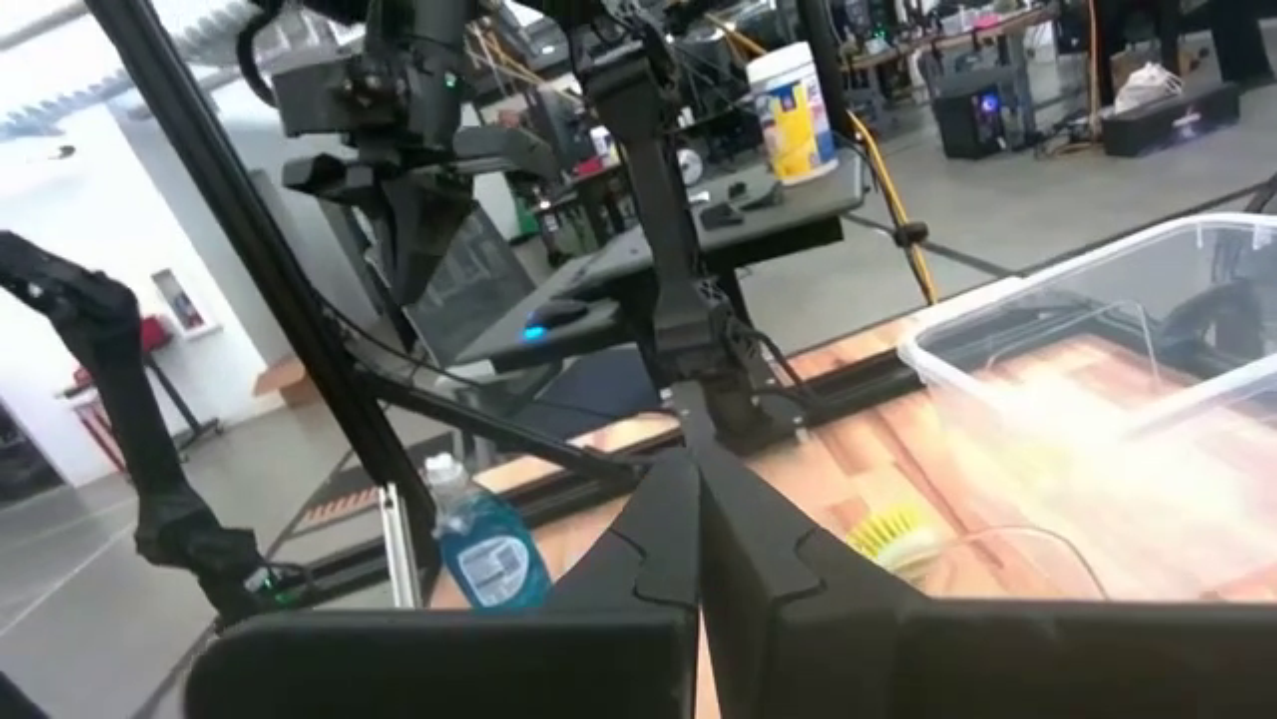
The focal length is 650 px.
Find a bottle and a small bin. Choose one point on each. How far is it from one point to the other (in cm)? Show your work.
Bottle: at (489, 552), depth ~ 55.0 cm
Small bin: at (1098, 366), depth ~ 58.1 cm
Difference across the image ~ 56.8 cm
Depth difference = 58.1 - 55.0 = 3.1 cm
Straight-line distance = sqrt(difference across the image**2 + depth difference**2) = sqrt(56.8**2 + 3.1**2) = 56.9 cm
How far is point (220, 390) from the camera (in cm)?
520.5
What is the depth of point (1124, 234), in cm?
267.5
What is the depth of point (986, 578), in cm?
43.1
